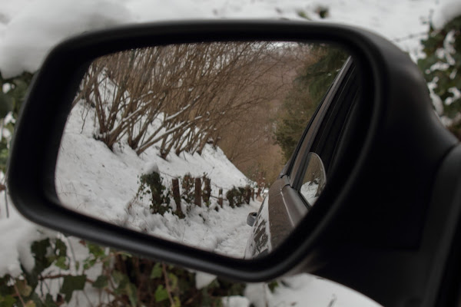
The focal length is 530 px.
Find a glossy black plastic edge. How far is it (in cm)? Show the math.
Pixel: (103, 42)
Opposite edges: (11, 159), (379, 110)
Size in the image = √((379 - 11)² + (159 - 110)²) = 371 px
Physical size ≈ 20.8 cm
Depth = focal length · physical size / size in the image = 530 · 20.8 / 371 = 29.7 cm
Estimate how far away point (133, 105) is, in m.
0.311
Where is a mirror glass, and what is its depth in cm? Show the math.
Pixel: (194, 138)
Opposite edges: (55, 179), (336, 78)
Size in the image = √((336 - 55)² + (179 - 78)²) = 299 px
Physical size ≈ 16.2 cm
Depth = focal length · physical size / size in the image = 530 · 16.2 / 299 = 28.7 cm
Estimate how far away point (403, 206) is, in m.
0.221
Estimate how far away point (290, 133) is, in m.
0.270
